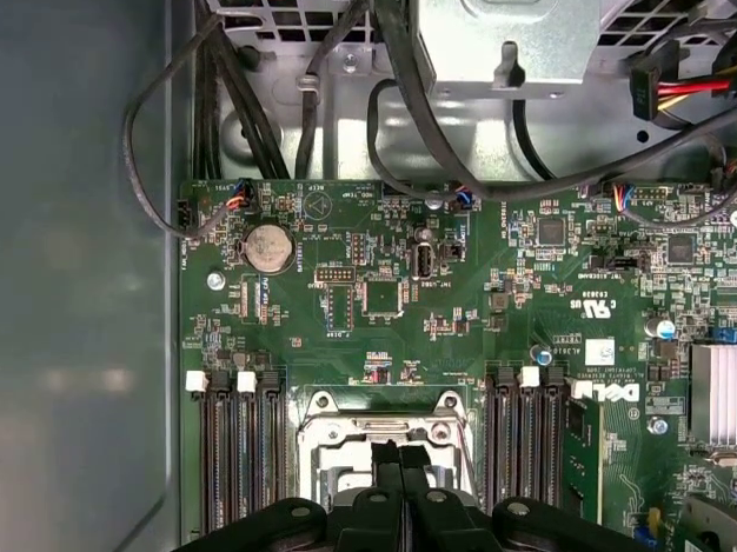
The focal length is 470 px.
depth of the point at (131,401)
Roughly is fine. 7 in
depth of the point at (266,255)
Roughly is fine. 8 in
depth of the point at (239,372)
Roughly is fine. 7 in
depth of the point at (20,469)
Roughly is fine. 4 in
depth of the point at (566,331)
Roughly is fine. 8 in
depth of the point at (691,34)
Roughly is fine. 8 in
